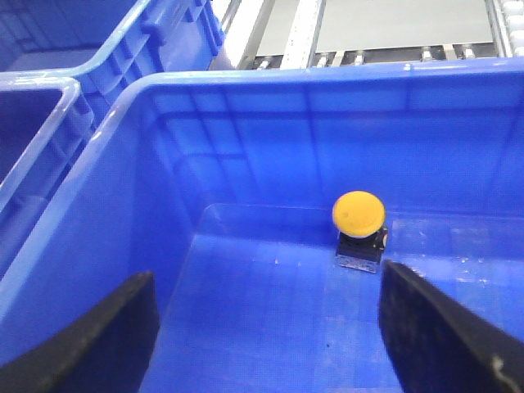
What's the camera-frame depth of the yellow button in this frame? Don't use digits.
eleven inches
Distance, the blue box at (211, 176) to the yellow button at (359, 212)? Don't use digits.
six inches
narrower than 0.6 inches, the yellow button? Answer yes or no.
no
